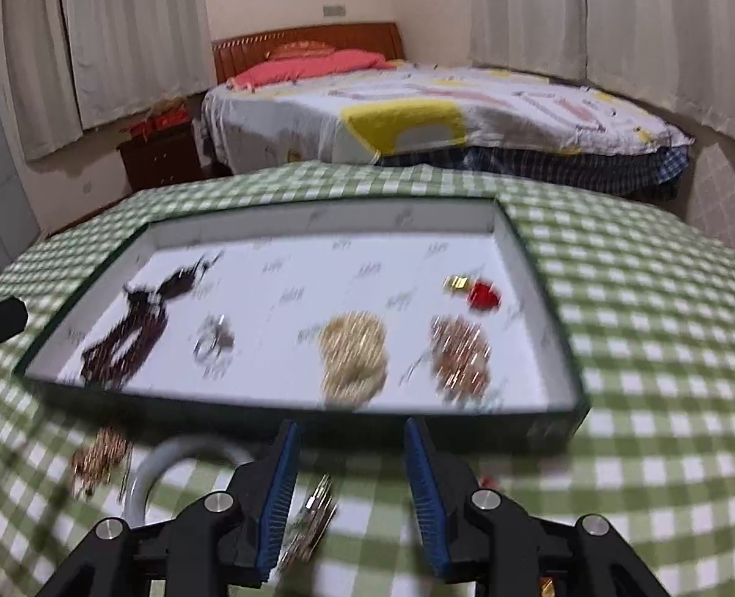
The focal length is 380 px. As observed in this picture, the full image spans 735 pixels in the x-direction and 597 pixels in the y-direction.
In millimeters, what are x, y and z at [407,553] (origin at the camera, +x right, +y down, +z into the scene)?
(17, 96, 118)

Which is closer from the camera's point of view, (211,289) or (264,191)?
(211,289)

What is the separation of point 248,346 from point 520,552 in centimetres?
19.4

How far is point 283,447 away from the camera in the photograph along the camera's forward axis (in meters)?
0.090

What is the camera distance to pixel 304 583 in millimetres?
109

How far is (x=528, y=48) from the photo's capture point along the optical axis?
143.9 cm

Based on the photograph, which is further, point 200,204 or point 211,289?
point 200,204

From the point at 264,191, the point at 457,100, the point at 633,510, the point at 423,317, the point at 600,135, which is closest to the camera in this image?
the point at 633,510

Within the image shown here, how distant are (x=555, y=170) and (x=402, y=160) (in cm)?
40.4

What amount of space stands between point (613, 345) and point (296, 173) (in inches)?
17.51

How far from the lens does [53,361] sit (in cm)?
20.1

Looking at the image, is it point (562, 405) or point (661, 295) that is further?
point (661, 295)

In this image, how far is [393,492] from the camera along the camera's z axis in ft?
0.459

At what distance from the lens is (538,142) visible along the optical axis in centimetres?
68.0

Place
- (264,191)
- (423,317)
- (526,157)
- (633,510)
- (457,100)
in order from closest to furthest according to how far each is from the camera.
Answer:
1. (633,510)
2. (423,317)
3. (264,191)
4. (457,100)
5. (526,157)

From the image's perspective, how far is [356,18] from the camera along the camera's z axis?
87.64 inches

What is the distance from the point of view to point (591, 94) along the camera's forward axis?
3.679 feet

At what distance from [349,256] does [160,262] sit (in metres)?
0.185

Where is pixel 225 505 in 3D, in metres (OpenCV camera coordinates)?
(-0.029, 0.041, 0.063)

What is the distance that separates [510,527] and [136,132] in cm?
235.2

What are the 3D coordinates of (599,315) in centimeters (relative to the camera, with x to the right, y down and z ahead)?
(15.8, 0.8, 21.9)

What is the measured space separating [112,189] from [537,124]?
8.238ft

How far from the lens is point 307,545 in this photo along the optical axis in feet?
0.395
